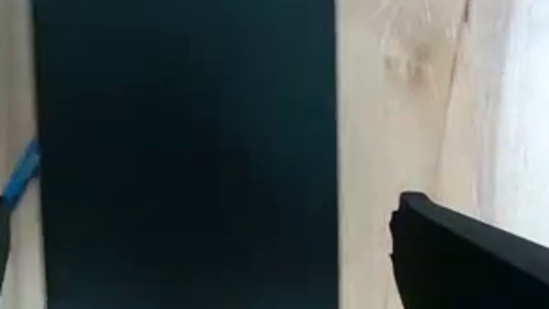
How far off is pixel (x=395, y=124) from whoever took this picture? (Unit: meters) A rough figure will do. Reply in plain English.
The range from the camera to pixel (x=395, y=124) is 0.15 m.
In this image, which is closer: pixel (x=382, y=184) or pixel (x=57, y=139)? Reply in plain English.
The nearer to the camera, of pixel (x=382, y=184) and pixel (x=57, y=139), is pixel (x=57, y=139).
Between pixel (x=77, y=239) and pixel (x=482, y=279), which is nearer the lens? Reply in plain English.
For pixel (x=482, y=279) versus pixel (x=77, y=239), closer to the camera is pixel (x=482, y=279).
